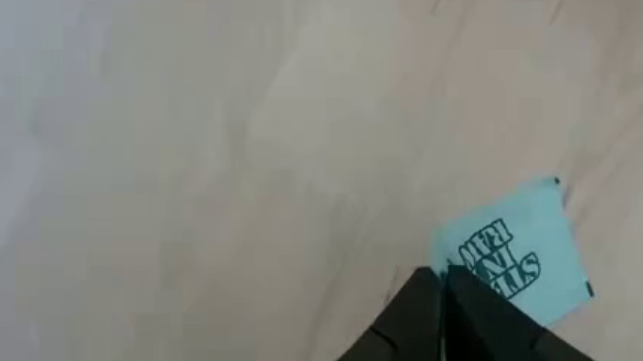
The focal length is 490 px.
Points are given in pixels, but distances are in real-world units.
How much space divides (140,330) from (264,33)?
10.4 centimetres

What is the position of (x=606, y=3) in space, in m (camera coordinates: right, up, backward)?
(0.110, 0.068, -0.177)

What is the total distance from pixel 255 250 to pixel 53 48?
0.309ft

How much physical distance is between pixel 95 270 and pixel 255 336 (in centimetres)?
5.2

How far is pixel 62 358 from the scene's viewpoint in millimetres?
147

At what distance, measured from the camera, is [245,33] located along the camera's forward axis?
0.172 meters

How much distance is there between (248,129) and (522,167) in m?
0.094

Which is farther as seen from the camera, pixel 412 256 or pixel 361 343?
pixel 412 256

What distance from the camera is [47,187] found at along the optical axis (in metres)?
0.159

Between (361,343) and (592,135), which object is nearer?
(361,343)

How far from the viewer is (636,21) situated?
0.176m

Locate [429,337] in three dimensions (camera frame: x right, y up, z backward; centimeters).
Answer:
(1.6, -2.3, -6.9)

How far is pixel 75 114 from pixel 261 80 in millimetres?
59

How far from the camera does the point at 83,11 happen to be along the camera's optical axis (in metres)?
0.174

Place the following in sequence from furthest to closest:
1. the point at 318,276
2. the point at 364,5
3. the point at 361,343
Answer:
the point at 364,5
the point at 318,276
the point at 361,343

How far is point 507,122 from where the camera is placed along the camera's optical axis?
0.165 m

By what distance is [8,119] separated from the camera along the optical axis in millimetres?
164

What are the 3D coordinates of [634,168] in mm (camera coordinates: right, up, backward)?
(112, 5, -162)

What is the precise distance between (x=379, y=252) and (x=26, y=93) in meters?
0.124

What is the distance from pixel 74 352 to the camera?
0.147m

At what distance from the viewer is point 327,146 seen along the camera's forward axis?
163mm

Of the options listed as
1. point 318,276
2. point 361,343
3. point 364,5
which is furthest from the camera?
point 364,5

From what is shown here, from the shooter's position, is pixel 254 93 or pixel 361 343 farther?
pixel 254 93
